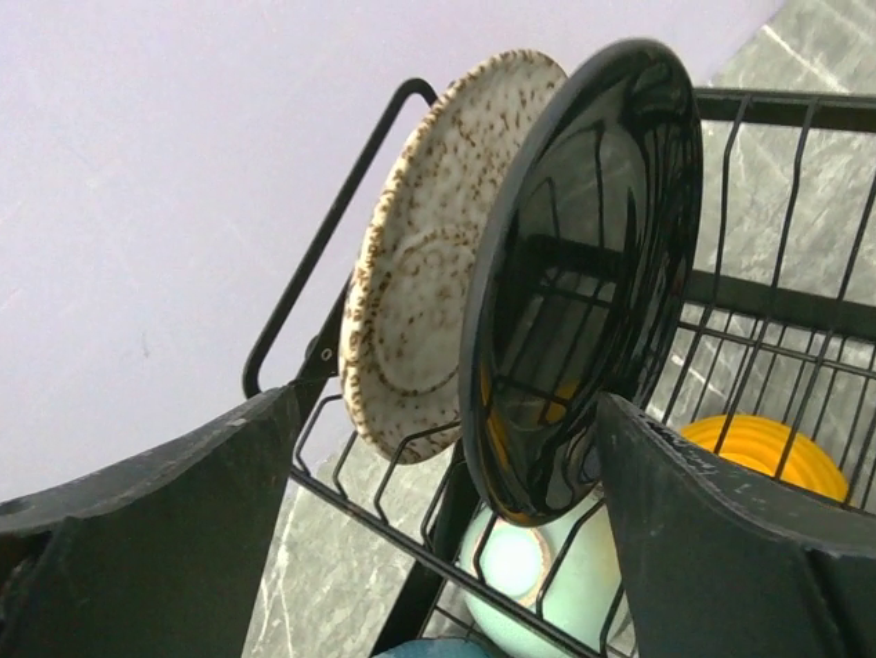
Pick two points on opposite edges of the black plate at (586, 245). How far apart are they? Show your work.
Actual span ≈ 14.5 cm
Edges: (520, 524), (638, 40)
Span in pixels = √((638 - 520)² + (524 - 40)²) = 498 px
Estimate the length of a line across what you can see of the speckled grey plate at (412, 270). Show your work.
Actual span ≈ 15.1 cm
Edges: (377, 449), (495, 55)
Span in pixels = √((495 - 377)² + (449 - 55)²) = 411 px
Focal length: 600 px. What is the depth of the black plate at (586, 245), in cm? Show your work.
Distance from the camera = focal length · actual span / span in pixels = 600 · 14.5 / 498 = 17.5 cm
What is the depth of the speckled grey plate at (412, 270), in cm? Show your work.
Distance from the camera = focal length · actual span / span in pixels = 600 · 15.1 / 411 = 22.0 cm
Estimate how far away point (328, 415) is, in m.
0.53
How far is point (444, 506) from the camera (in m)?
0.40
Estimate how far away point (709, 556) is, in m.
0.08
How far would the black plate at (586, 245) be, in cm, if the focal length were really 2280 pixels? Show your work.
Distance from the camera = focal length · actual span / span in pixels = 2280 · 14.5 / 498 = 66.4 cm
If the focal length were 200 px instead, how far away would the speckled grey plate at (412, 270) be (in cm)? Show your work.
Distance from the camera = focal length · actual span / span in pixels = 200 · 15.1 / 411 = 7.3 cm
